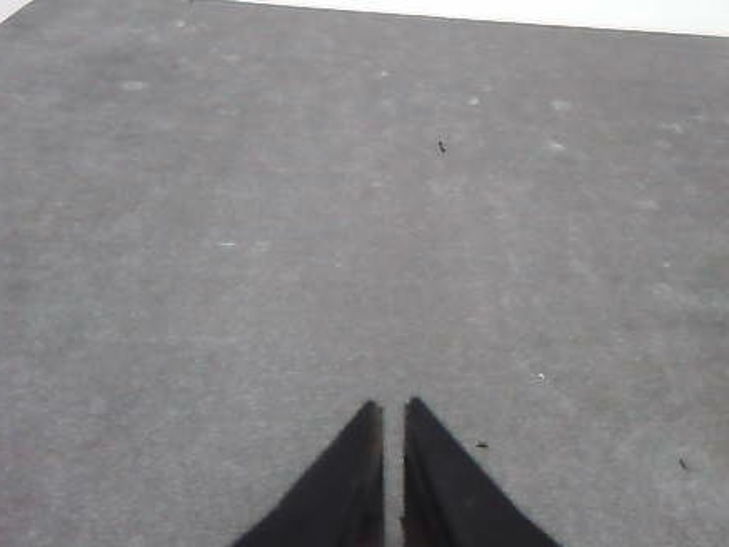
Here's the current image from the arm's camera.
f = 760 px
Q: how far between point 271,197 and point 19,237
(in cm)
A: I'd say 12.3cm.
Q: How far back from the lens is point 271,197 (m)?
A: Its depth is about 0.411m.
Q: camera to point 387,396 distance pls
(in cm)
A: It's roughly 29.3cm from the lens.
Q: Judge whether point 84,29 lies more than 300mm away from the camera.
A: yep
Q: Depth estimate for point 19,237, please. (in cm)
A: Approximately 36.7cm.
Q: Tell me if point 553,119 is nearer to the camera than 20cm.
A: nope
